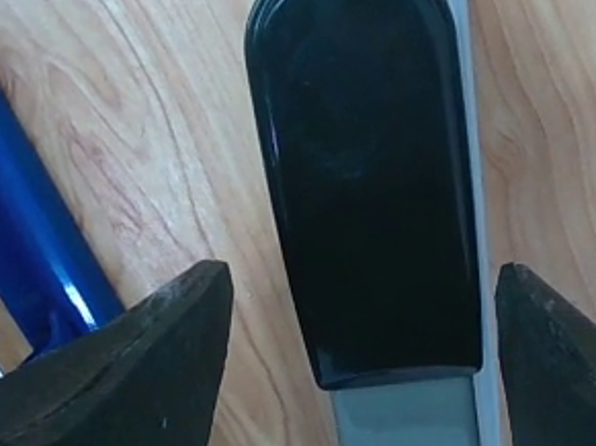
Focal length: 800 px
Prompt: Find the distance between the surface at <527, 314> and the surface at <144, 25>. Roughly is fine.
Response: Around 9 centimetres.

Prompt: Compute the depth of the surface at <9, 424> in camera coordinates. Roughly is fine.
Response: Around 8 centimetres.

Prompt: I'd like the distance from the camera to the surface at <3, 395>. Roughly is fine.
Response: Around 9 centimetres.

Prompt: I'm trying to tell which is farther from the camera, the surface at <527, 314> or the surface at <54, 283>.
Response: The surface at <54, 283>.

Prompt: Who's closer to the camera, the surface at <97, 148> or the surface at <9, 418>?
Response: The surface at <9, 418>.

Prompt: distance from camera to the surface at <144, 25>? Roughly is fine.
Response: Around 16 centimetres.

